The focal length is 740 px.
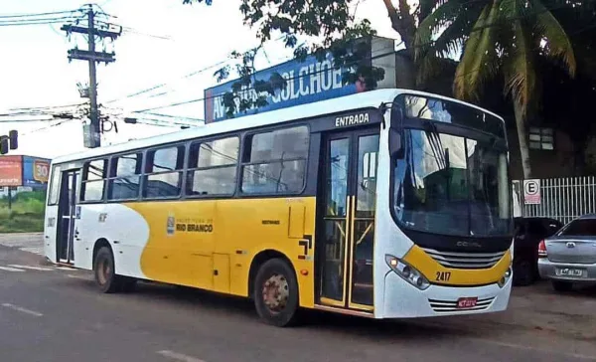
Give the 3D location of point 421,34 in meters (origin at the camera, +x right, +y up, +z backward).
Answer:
(2.88, 3.41, -17.22)

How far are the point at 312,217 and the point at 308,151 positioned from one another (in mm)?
935

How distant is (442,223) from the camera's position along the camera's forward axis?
9023 millimetres

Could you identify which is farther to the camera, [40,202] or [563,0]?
[40,202]

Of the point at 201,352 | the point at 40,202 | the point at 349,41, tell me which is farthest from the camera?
the point at 40,202

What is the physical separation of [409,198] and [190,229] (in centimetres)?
462

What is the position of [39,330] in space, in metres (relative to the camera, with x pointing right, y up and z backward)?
(-3.57, -2.06, -10.20)

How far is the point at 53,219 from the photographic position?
685 inches

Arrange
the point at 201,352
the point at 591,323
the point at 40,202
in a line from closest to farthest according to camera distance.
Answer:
the point at 201,352, the point at 591,323, the point at 40,202

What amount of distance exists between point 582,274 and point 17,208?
5470 centimetres

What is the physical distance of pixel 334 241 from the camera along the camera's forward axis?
959cm

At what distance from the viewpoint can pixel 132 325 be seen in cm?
1061

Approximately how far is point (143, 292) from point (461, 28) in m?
9.70

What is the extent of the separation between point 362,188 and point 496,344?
2.54 meters

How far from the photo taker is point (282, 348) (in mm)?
8766

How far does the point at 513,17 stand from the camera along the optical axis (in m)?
15.8

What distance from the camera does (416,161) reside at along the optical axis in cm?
906

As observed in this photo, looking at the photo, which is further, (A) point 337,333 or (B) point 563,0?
(B) point 563,0

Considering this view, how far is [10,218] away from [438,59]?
4294cm

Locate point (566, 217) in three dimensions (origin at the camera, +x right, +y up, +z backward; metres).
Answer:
(6.31, -0.85, -17.38)

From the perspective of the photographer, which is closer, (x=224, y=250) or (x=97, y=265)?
(x=224, y=250)

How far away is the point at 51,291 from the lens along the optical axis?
1546cm

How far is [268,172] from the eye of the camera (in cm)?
1068
